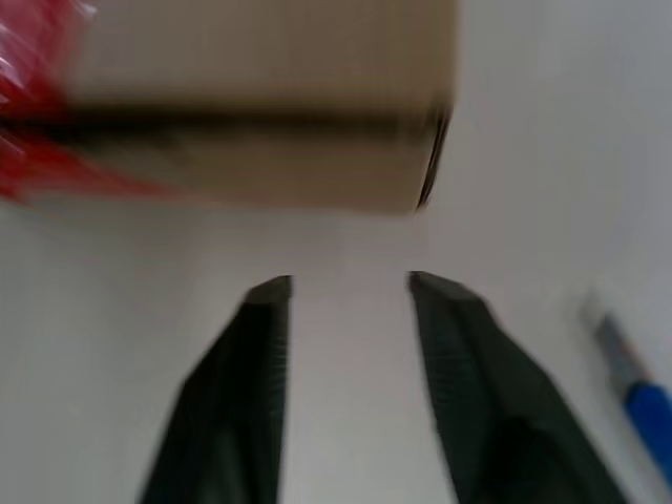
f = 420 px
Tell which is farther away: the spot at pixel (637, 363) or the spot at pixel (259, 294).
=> The spot at pixel (637, 363)
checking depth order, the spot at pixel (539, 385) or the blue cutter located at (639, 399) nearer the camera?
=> The spot at pixel (539, 385)
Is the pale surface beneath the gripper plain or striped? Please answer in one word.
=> Plain
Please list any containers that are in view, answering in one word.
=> Box
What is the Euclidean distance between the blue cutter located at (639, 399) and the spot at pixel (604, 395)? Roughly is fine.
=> 1 centimetre
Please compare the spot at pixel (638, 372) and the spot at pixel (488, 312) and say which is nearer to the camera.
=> The spot at pixel (488, 312)
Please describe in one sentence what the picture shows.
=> The picture shows two dark gripper fingers over a pale surface, with a brown cardboard box bearing shiny red material at the top left and a slender tool with a blue part at the right.
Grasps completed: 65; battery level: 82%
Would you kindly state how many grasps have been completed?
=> A total of 65 grasps have been completed.
